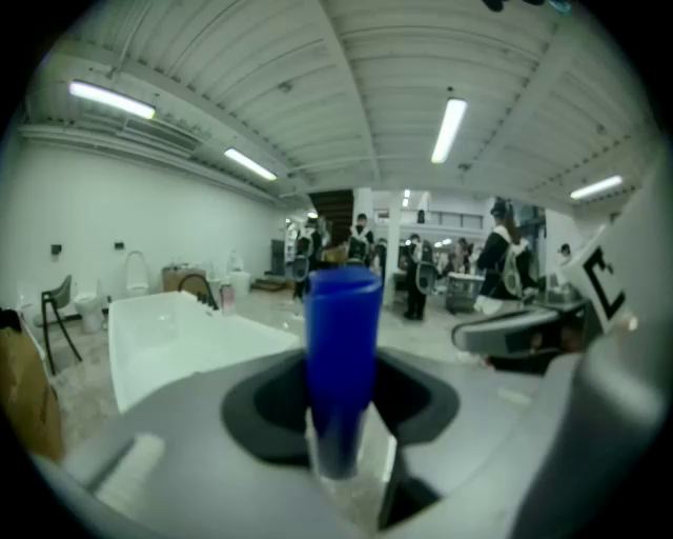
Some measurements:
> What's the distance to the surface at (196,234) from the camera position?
2.49 m
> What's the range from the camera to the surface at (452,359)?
1.35 m
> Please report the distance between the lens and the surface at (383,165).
2.85 m
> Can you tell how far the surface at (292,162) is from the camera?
2.85 m
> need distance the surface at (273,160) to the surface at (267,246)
2.57 m
